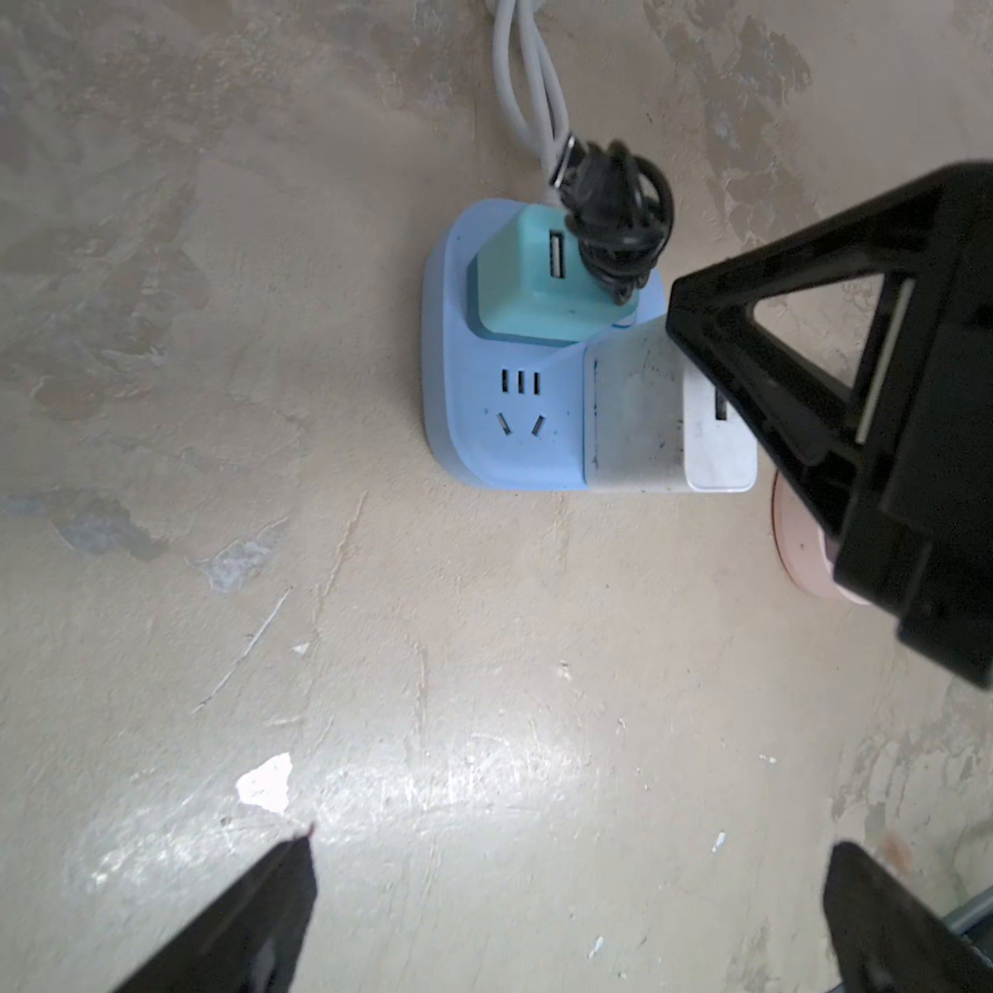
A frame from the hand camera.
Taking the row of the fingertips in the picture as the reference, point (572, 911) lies below it.
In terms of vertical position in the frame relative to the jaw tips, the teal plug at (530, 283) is further up.
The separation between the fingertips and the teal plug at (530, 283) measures 12.5 cm.
